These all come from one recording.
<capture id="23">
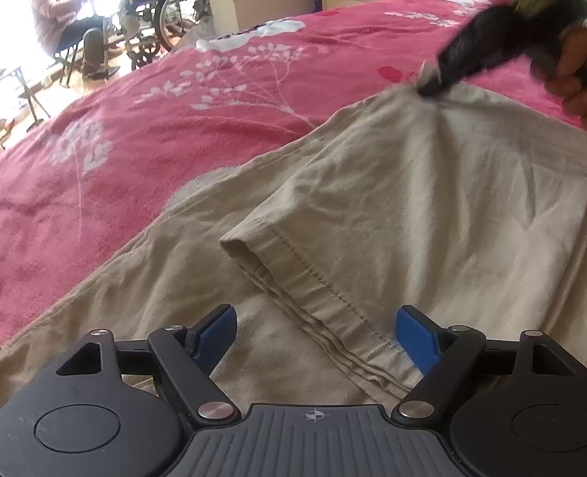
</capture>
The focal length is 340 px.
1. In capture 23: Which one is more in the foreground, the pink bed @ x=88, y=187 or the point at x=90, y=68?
pink bed @ x=88, y=187
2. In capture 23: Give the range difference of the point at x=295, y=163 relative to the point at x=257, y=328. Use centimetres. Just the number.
7.5
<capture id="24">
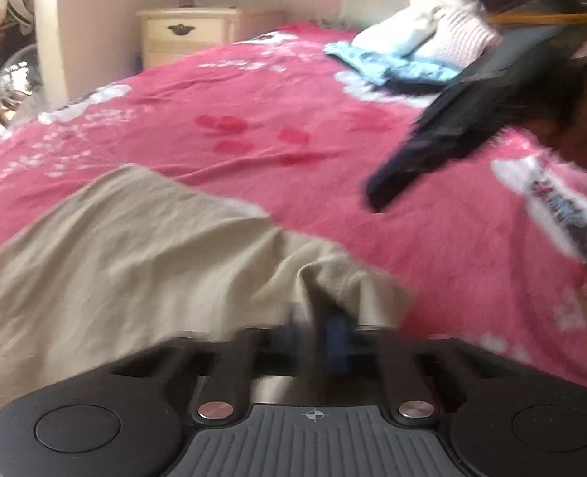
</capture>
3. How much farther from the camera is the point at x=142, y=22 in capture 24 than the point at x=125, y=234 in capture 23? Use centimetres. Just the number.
92.9
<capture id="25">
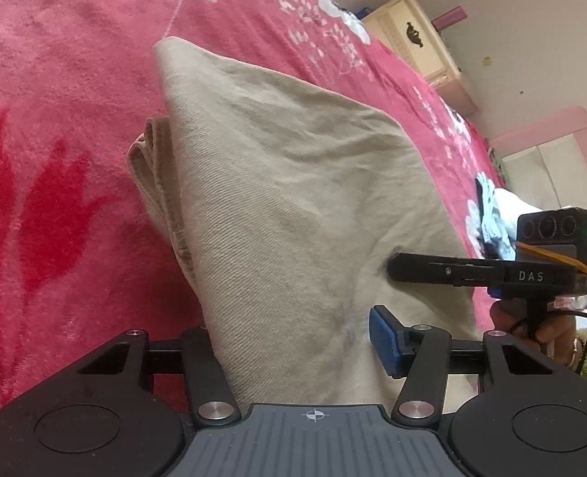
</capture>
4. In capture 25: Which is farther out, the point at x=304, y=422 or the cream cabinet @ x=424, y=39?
cream cabinet @ x=424, y=39
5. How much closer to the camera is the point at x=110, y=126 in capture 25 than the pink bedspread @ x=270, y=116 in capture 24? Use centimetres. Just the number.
28.7
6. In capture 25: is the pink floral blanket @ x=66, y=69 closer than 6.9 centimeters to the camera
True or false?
false
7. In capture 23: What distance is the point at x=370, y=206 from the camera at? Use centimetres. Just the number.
18.5
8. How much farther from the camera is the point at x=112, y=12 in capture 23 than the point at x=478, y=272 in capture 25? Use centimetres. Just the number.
111.9
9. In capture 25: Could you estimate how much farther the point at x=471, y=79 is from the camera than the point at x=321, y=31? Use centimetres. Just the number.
97.6
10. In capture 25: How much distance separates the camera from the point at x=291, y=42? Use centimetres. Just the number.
32.2
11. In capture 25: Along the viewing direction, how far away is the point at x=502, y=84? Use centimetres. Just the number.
128.0
